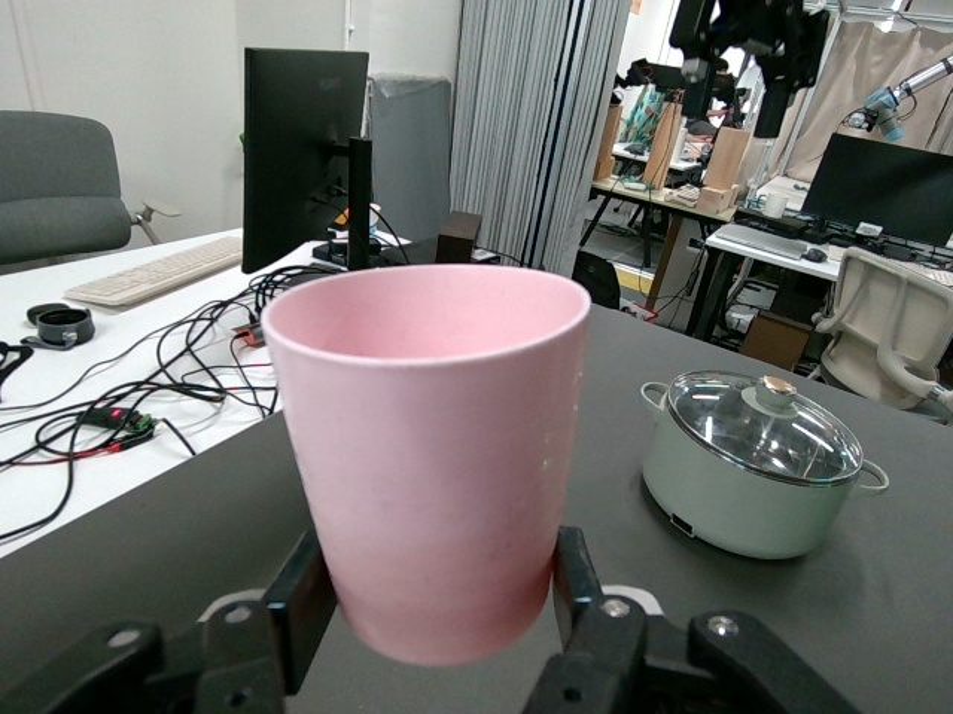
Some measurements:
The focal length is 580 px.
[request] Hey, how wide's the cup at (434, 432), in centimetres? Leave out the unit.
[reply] 5.6
